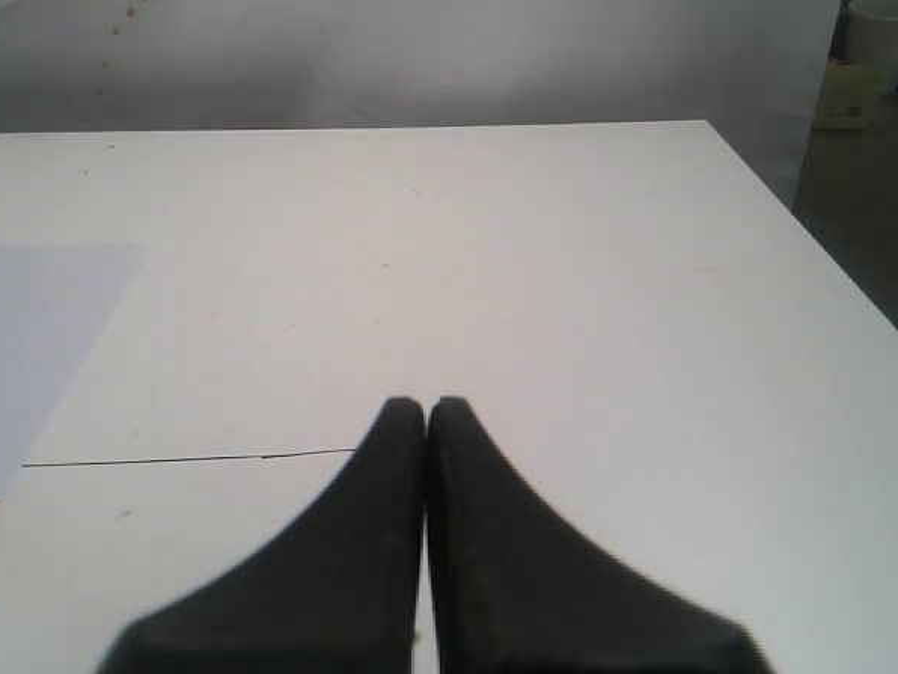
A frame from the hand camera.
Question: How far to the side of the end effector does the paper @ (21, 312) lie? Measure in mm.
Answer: left: 229 mm

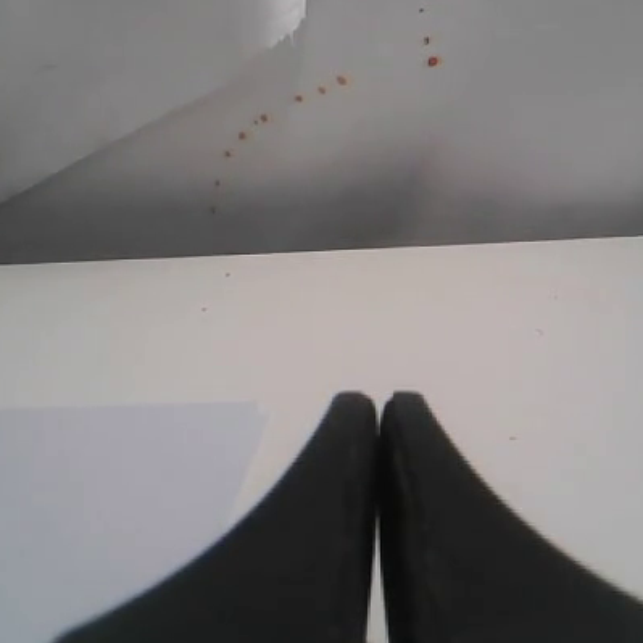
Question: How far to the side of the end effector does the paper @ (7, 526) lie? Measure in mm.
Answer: left: 208 mm

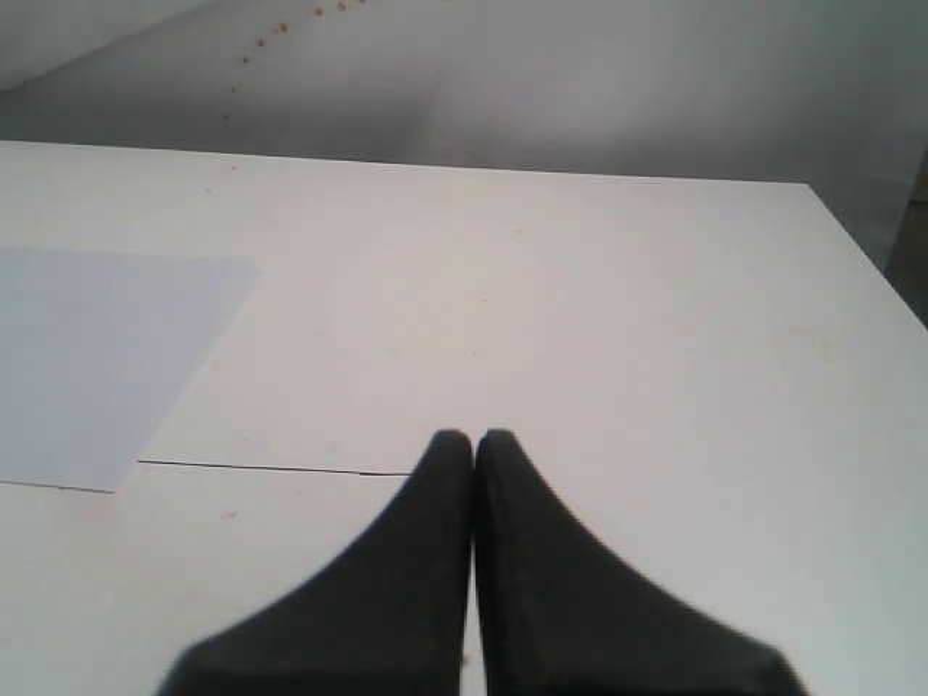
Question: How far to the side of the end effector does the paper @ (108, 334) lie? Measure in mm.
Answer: left: 212 mm

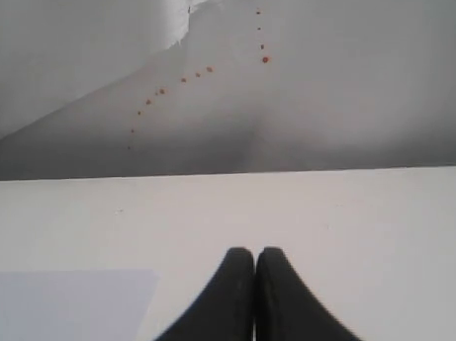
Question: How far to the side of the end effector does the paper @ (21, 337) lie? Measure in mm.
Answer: left: 211 mm

